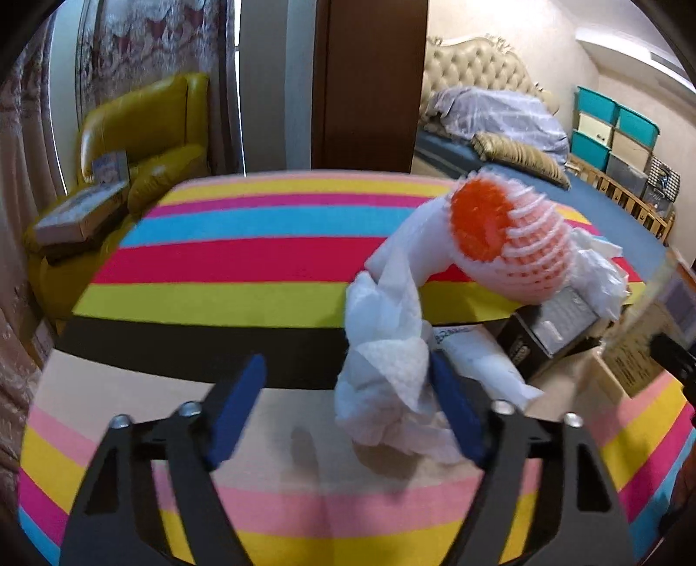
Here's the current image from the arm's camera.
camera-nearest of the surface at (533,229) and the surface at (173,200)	surface at (533,229)
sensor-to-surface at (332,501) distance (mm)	103
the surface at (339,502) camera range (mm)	103
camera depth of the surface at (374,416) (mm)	99
